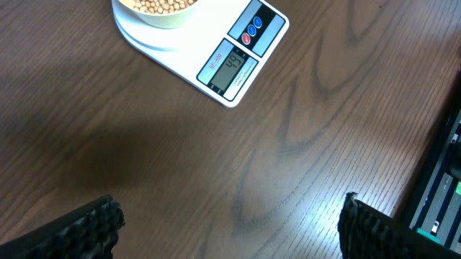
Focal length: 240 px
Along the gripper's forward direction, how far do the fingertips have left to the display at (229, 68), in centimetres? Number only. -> 23.5
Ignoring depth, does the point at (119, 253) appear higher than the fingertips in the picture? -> No
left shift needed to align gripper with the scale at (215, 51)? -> Yes
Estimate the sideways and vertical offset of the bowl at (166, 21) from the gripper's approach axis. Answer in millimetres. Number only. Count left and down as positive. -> [71, -67]
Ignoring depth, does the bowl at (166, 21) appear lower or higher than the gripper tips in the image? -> Higher
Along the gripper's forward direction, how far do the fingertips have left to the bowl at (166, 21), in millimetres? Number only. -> 207
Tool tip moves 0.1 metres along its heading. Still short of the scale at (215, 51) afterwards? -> Yes
